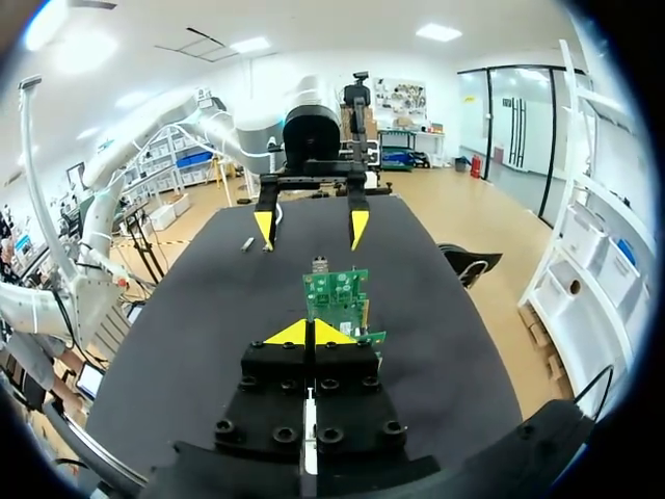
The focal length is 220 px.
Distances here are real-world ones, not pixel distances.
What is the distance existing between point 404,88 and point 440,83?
83.5cm

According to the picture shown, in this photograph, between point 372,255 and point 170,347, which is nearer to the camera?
point 170,347

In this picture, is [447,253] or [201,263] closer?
[201,263]

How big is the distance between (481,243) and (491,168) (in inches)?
100.81

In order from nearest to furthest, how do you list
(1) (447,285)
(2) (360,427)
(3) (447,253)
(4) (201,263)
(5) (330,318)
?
(2) (360,427), (5) (330,318), (1) (447,285), (4) (201,263), (3) (447,253)

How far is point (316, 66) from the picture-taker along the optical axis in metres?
2.854

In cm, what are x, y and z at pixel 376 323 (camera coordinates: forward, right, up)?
(32.1, 9.1, -12.8)

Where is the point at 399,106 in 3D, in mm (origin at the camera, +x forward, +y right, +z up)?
(3271, 1479, 2502)

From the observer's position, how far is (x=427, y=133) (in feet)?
11.043

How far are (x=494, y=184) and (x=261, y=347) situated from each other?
14.618 ft

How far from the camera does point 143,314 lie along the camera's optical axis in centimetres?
34.5

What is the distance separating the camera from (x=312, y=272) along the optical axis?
0.440 metres

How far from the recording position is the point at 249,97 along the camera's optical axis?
3.137 m

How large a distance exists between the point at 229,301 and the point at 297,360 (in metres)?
0.358

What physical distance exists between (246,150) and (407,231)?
0.432 m

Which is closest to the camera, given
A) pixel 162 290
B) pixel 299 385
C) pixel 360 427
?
pixel 360 427

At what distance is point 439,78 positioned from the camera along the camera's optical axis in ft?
9.399

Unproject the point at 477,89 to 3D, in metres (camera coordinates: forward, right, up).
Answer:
(2.519, 2.972, 2.868)

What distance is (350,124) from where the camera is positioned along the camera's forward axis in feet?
6.597

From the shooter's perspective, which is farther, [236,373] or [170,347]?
[170,347]

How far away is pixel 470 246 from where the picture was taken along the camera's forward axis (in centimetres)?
160.6

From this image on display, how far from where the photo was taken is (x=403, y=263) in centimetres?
43.7

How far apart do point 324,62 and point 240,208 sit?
11.895ft
